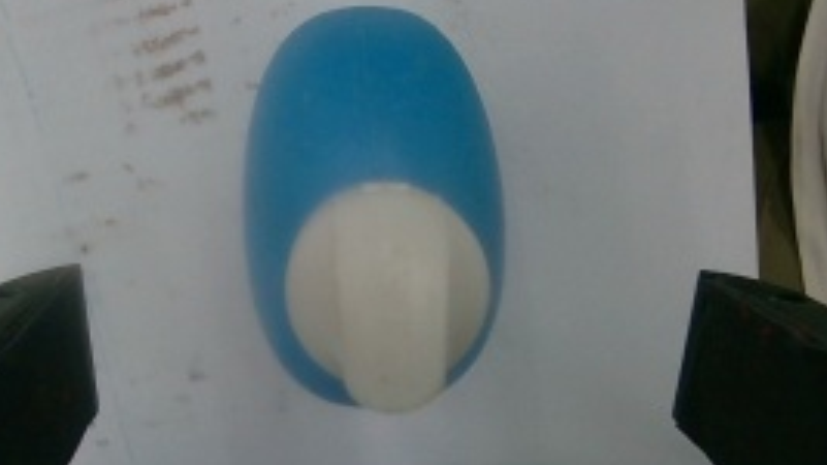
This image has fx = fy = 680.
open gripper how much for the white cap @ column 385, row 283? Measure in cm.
about 3.1 centimetres

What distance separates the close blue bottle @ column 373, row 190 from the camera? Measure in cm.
about 10.8 centimetres

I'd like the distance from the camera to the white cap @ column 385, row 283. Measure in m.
about 0.098 metres

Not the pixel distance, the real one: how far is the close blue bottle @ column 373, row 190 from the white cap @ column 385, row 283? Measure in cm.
about 1.8 centimetres

